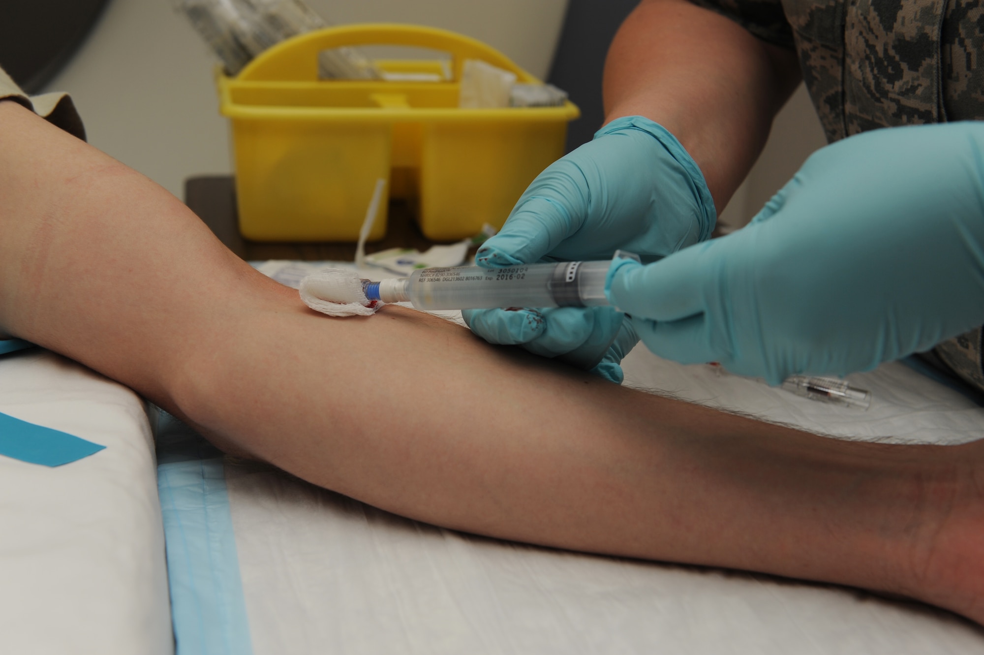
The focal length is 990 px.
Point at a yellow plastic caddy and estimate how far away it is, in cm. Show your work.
Position in the image: (380, 139)
Edge pixels: (232, 136), (563, 141)
Size in the image = sqrt((563 - 232)^2 + (141 - 136)^2) = 331 px
Real size ≈ 27.0 cm
Distance from the camera = focal length * real size / size in the image = 990 * 27.0 / 331 = 80.8 cm
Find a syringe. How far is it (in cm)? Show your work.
Position in the image: (498, 286)
Edge pixels: (364, 290), (604, 282)
Size in the image = sqrt((604 - 364)^2 + (290 - 282)^2) = 240 px
Real size ≈ 11.4 cm
Distance from the camera = focal length * real size / size in the image = 990 * 11.4 / 240 = 47.0 cm
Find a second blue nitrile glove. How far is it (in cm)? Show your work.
Position in the image: (594, 226)
Edge pixels: (513, 342), (669, 134)
Size in the image = sqrt((669 - 513)^2 + (342 - 134)^2) = 260 px
Real size ≈ 13.2 cm
Distance from the camera = focal length * real size / size in the image = 990 * 13.2 / 260 = 50.3 cm
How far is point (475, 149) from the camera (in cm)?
80.1
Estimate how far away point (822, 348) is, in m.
0.396
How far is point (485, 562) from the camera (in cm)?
44.9
